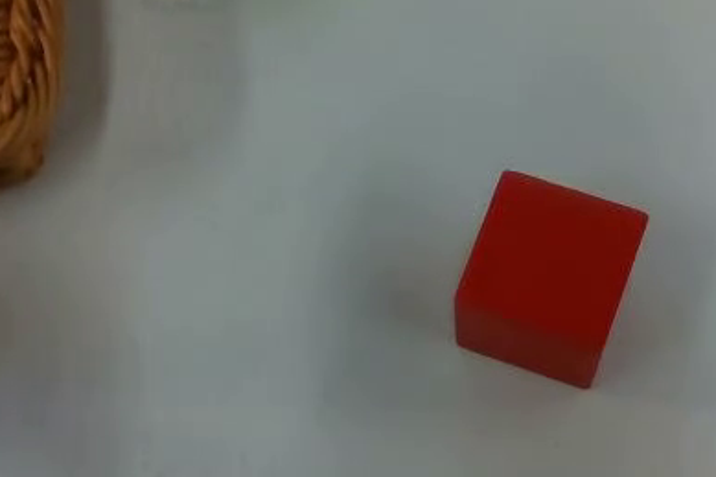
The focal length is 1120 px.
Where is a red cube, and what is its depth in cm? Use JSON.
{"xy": [547, 275], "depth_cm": 34.4}
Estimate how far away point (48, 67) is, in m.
0.355
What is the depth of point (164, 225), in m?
0.408
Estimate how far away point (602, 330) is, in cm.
33.9
